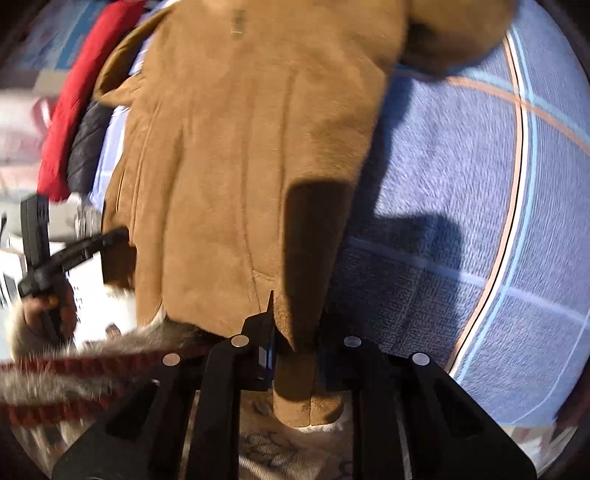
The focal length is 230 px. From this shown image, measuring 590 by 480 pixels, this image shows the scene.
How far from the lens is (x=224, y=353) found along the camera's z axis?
7.0 centimetres

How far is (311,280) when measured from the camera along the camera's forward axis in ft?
0.304

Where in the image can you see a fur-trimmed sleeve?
(74, 358)

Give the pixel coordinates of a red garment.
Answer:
(81,92)

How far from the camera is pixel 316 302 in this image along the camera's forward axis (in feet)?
0.305
